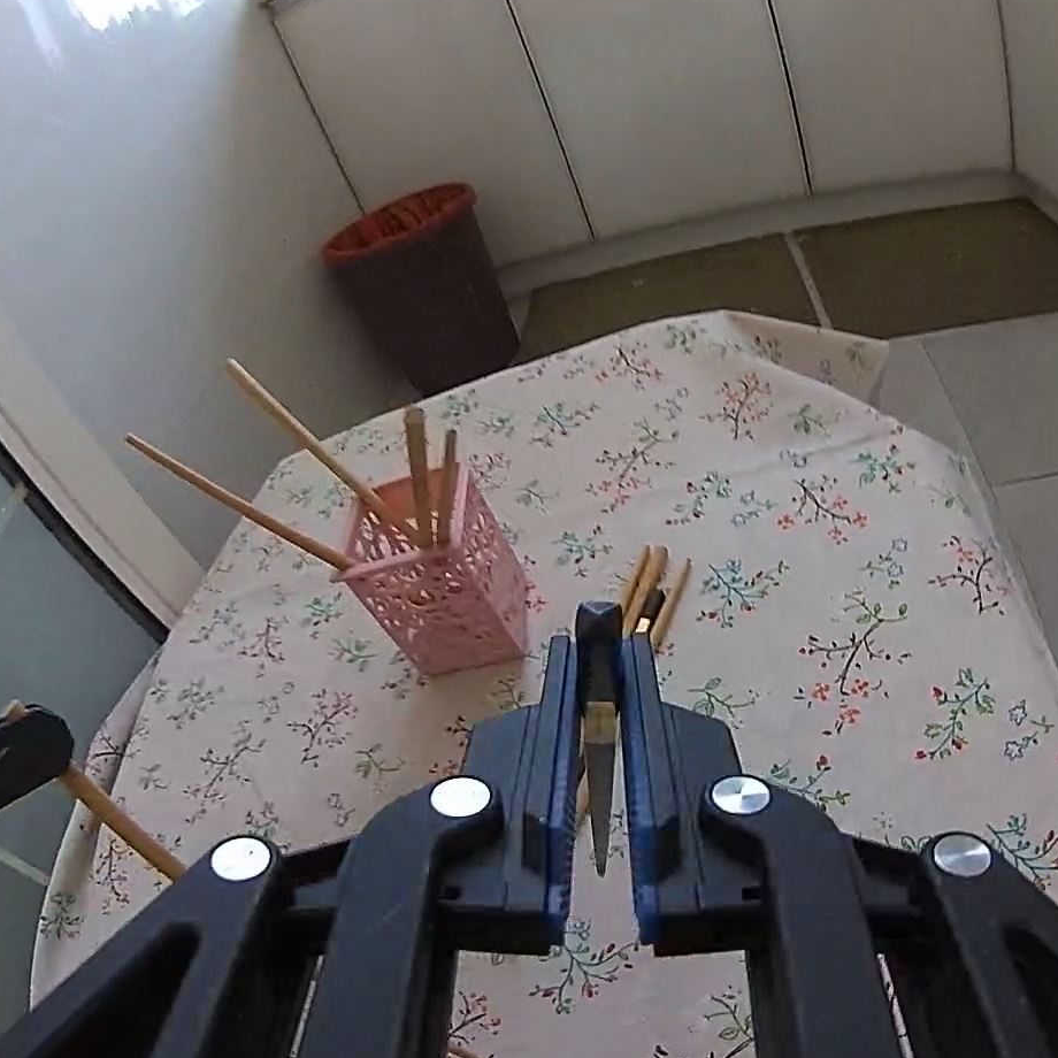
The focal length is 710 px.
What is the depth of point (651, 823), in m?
0.07
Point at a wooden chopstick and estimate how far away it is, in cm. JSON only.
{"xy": [265, 398], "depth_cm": 38.2}
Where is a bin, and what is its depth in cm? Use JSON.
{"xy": [418, 274], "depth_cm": 99.7}
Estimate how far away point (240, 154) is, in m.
0.87
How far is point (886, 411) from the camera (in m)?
0.83
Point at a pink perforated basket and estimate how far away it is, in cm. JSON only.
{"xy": [450, 600], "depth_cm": 36.9}
